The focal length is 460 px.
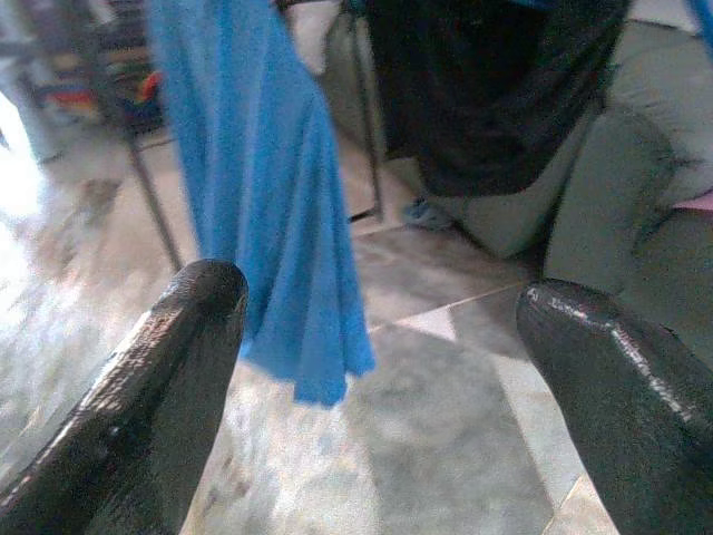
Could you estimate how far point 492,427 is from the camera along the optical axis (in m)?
0.85

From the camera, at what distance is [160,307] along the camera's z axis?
77mm

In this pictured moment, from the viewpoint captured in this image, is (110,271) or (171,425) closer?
(171,425)

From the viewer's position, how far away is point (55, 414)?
841mm

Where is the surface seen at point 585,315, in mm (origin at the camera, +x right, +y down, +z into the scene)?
(39, 8, 78)

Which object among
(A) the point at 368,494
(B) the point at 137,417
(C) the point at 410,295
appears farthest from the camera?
(C) the point at 410,295

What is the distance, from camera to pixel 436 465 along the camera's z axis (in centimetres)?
79.9

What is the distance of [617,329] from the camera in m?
0.07

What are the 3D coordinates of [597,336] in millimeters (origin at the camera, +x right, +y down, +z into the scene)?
(39, 11, 74)

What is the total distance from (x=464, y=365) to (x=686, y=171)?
0.52 meters

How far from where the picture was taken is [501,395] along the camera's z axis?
900 mm

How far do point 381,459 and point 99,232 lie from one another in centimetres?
93.2

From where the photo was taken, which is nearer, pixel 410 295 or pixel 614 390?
pixel 614 390

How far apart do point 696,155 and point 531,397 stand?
50.8 cm

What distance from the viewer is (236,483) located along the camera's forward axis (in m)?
0.77

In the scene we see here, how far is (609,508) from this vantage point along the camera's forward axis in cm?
7.4

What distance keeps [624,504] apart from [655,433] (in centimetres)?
1.6

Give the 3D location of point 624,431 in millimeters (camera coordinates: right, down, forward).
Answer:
(40, 25, 69)

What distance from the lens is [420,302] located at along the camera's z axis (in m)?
1.05

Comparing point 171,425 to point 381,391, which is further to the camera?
point 381,391

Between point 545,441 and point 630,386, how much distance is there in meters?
0.88

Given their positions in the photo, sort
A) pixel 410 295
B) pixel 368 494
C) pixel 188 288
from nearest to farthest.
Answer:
pixel 188 288 < pixel 368 494 < pixel 410 295

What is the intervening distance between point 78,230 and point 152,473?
53.16 inches
